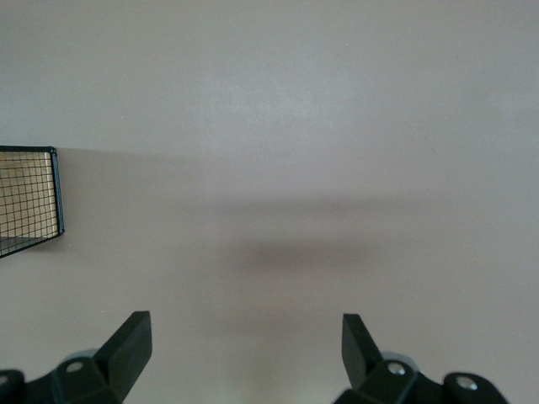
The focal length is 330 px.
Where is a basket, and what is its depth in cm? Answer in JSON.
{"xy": [29, 202], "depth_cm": 53.7}
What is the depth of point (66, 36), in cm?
53.5
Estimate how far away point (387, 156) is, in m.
0.54
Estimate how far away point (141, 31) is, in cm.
52.9
